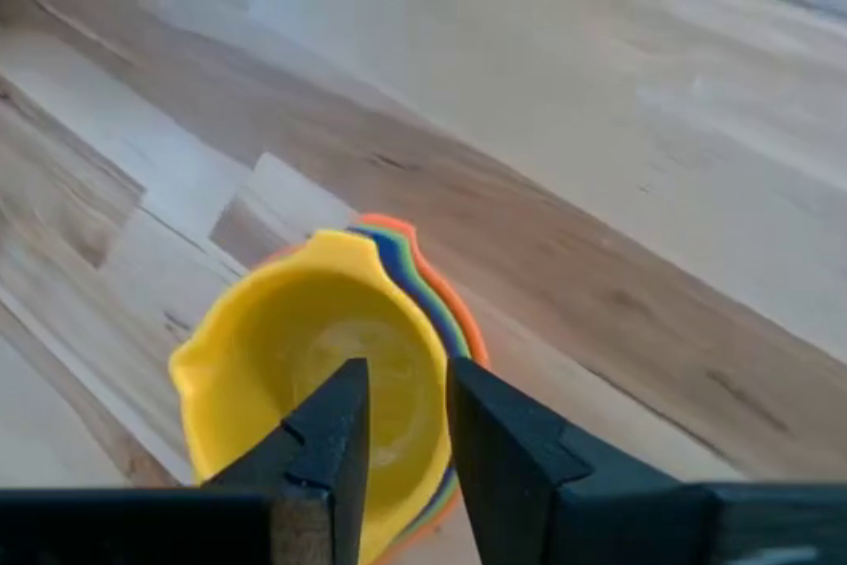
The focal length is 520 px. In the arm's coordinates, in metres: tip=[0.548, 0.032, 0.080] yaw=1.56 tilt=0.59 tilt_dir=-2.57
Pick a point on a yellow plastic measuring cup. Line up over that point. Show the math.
Yellow plastic measuring cup: pixel (316, 312)
Where the gripper would land: (472, 370)
Offset right in the image ≈ -0.038 m
Offset up in the image ≈ 0.018 m
Image right, in the arm's axes = (cos(yaw), sin(yaw)) = (cos(1.56), sin(1.56)) = (0.011, 1.000)
Image up, in the arm's axes = (-sin(yaw), cos(yaw)) = (-1.000, 0.011)
Move = offset right × image right + offset up × image up = -0.038 × (0.011, 1.000) + 0.018 × (-1.000, 0.011) = (-0.018, -0.038) m
New position = tip + move = (0.548, 0.032) + (-0.018, -0.038) = (0.530, -0.006) m
Length of the move = √((-0.018)² + (-0.038)²) = 0.042 m
Lined up before the move (within 0.02 m)? 0.042 ≥ 0.02, so no
